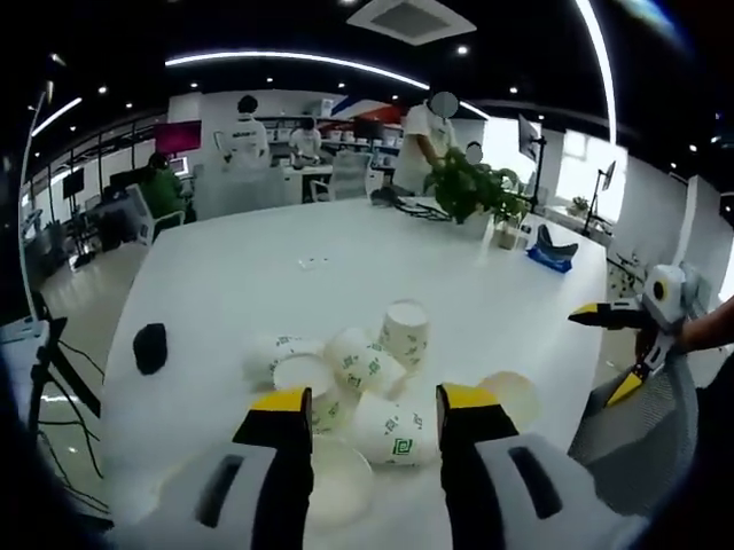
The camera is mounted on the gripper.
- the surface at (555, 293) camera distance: 0.515m
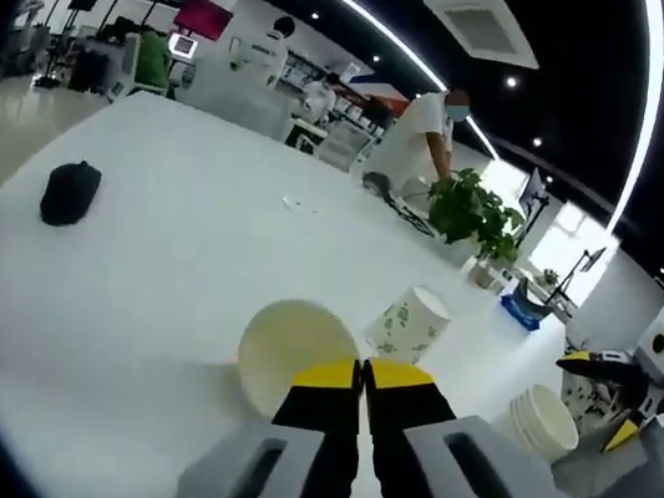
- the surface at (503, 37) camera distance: 1.363m
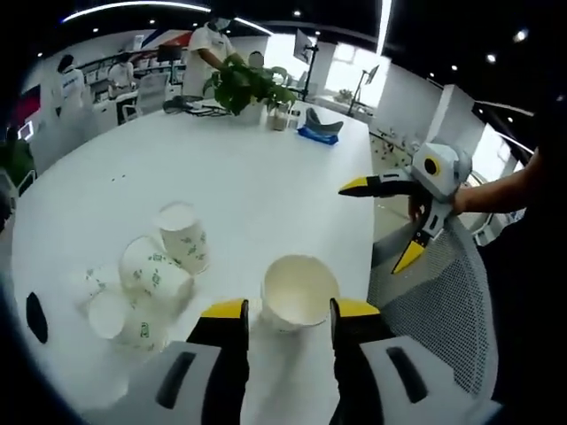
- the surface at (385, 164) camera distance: 3.310m
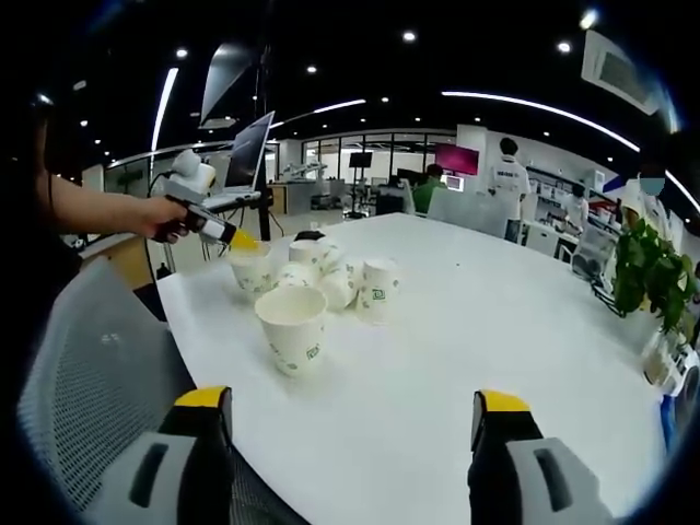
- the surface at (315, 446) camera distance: 0.164m
